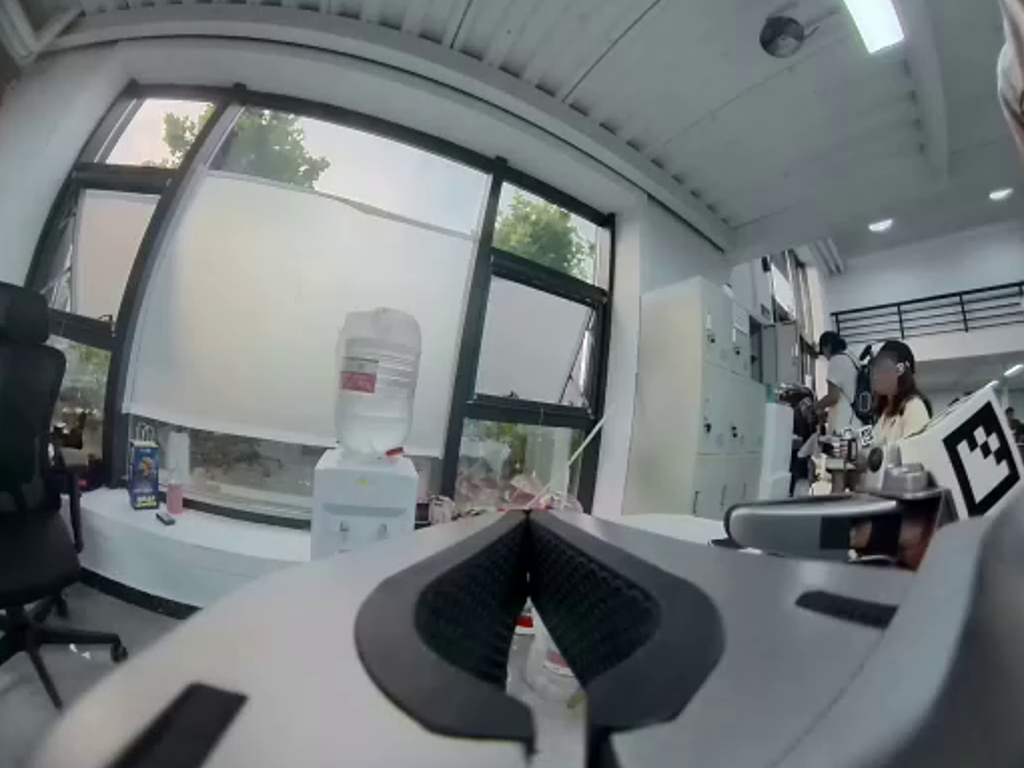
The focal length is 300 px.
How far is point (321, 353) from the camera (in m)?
1.247
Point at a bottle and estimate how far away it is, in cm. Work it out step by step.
Position in the image: (377, 351)
Opposite edges: (339, 381), (415, 381)
Size in the image = 415 - 339 = 76 px
Physical size: about 23.1 cm
Depth = focal length * physical size / size in the image = 300 * 23.1 / 76 = 91.2 cm
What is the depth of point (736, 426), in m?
1.464
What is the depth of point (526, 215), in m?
1.850
